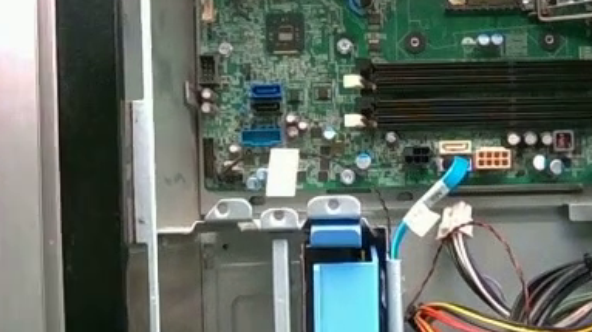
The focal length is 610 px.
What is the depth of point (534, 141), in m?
0.33
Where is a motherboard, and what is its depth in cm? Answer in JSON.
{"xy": [411, 11], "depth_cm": 34.1}
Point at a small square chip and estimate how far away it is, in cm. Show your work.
Pixel: (285, 27)
Edges: (285, 13), (285, 54)
Size in pixels = 54 − 13 = 41 px
Actual size ≈ 2.3 cm
Distance from the camera = focal length × actual size ÷ size in pixels = 610 × 2.3 ÷ 41 = 34.2 cm
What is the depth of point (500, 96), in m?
0.34
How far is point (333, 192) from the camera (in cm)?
34.3
